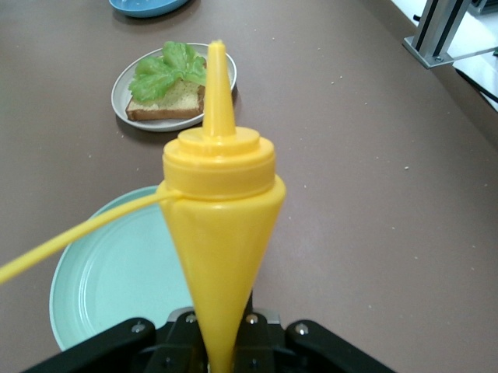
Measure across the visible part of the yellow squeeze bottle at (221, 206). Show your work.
True span: about 4.1 cm
Opposite edges: (166, 223), (284, 188)
Span in the image = sqrt((284 - 166)^2 + (223 - 188)^2) = 123 px
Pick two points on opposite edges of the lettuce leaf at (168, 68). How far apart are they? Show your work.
True span: about 11.7 cm
Opposite edges: (132, 80), (203, 58)
Span in the image = sqrt((203 - 132)^2 + (80 - 58)^2) = 74 px
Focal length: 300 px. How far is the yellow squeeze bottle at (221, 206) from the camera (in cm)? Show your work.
Distance = focal length * true span / span in the image = 300 * 4.1 / 123 = 10.0 cm
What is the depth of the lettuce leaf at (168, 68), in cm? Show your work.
Distance = focal length * true span / span in the image = 300 * 11.7 / 74 = 47.4 cm
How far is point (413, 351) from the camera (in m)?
0.262
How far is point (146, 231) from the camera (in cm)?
34.8
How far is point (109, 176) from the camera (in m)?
0.410
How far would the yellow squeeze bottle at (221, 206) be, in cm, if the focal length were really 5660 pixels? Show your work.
Distance = focal length * true span / span in the image = 5660 * 4.1 / 123 = 188.7 cm
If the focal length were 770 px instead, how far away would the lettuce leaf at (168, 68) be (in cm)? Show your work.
Distance = focal length * true span / span in the image = 770 * 11.7 / 74 = 121.7 cm
